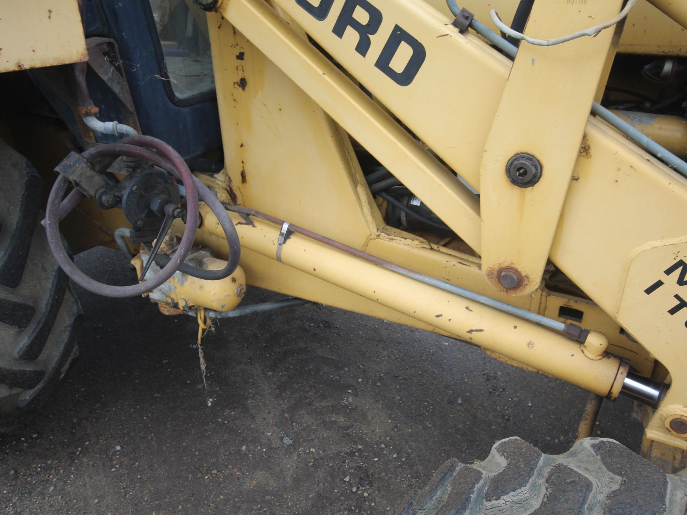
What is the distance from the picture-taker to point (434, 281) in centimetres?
124

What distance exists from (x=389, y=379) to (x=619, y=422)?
2.63 ft

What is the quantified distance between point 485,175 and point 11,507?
1.56 metres

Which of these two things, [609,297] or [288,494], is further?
[288,494]

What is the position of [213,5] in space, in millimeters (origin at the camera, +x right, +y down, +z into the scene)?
(-273, -531, 1153)

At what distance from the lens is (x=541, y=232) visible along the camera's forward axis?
0.99 meters

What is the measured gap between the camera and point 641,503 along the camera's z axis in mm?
804

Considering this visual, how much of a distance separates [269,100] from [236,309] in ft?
2.09

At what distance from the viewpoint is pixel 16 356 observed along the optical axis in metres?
1.34

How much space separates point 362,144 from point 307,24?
257 mm

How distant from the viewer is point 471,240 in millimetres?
1102

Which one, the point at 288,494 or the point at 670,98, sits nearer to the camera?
the point at 670,98

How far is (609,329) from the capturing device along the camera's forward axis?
1.23m

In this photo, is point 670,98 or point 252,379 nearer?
point 670,98

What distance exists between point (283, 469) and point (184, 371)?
0.58 meters

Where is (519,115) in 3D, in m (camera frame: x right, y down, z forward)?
(0.30, -0.24, 0.92)

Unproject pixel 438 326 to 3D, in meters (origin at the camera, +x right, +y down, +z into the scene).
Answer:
(0.21, 0.15, 1.22)

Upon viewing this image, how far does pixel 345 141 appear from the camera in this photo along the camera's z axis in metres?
1.39

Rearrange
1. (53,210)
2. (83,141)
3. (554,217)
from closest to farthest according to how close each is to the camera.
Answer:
(554,217), (53,210), (83,141)

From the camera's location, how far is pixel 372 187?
1.50 m

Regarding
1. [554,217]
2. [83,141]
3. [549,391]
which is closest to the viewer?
[554,217]

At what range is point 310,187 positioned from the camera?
1.41 metres

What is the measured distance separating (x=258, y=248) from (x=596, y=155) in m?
0.83
